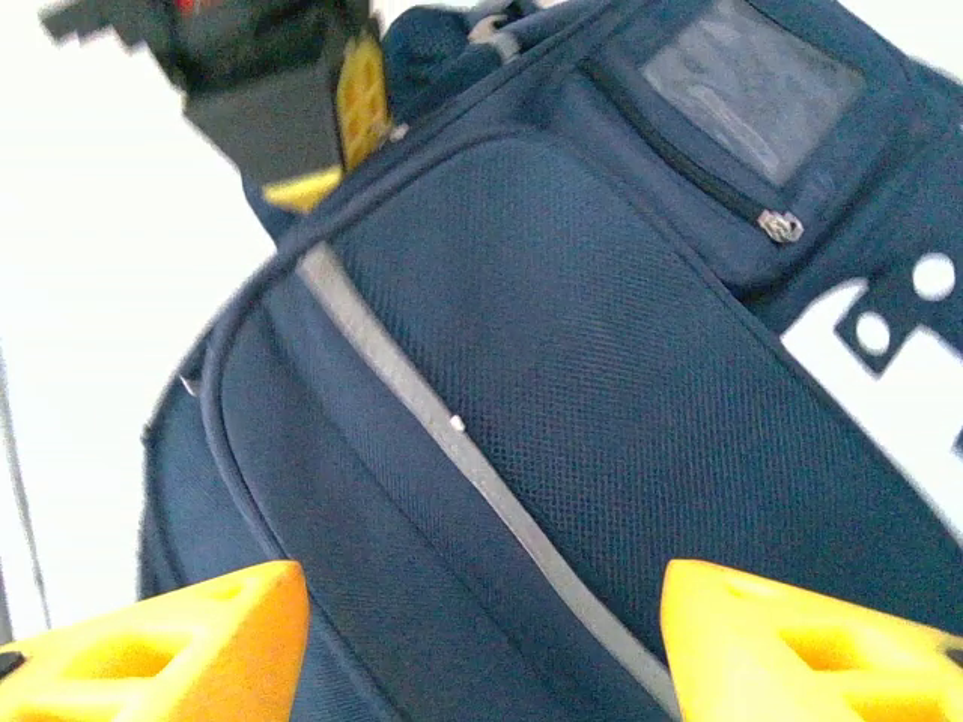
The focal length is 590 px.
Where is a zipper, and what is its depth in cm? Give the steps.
Position in the image: (784, 229)
Opposite edges: (601, 89), (796, 241)
Apparent size = sqrt((796 - 601)^2 + (241 - 89)^2) = 247 px
True size: about 10.8 cm
Depth = focal length * true size / apparent size = 590 * 10.8 / 247 = 25.8 cm
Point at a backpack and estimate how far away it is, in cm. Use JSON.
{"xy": [620, 322], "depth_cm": 19.8}
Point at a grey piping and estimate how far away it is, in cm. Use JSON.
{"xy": [322, 271], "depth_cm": 19.2}
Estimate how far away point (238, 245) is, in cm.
31.5
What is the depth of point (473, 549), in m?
0.171
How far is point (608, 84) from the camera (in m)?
0.267
